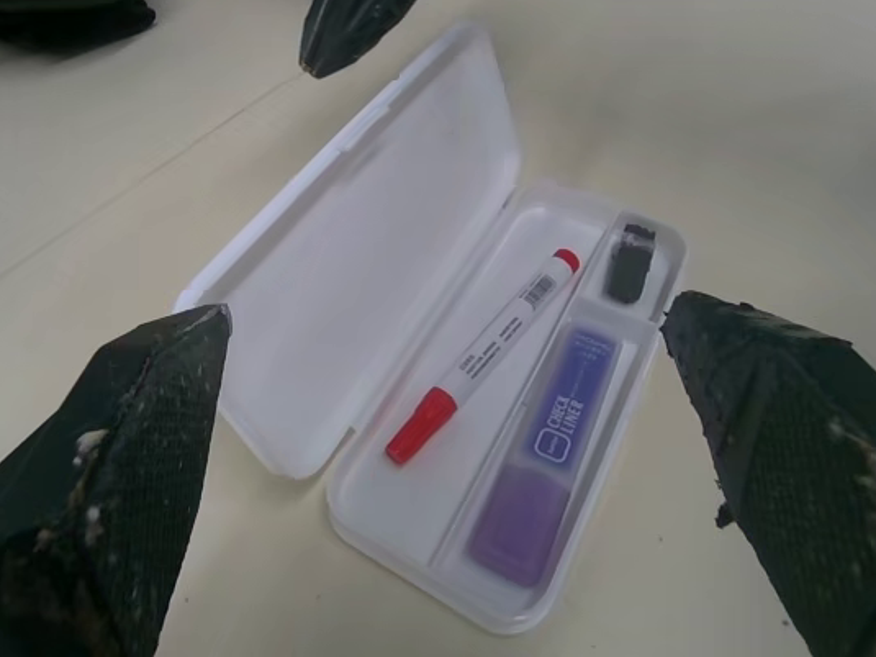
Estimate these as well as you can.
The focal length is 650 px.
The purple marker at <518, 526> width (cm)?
2.4 cm

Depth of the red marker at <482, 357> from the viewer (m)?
0.259 m

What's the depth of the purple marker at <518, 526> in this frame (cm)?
22.0 cm

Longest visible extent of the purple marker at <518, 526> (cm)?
10.0 cm

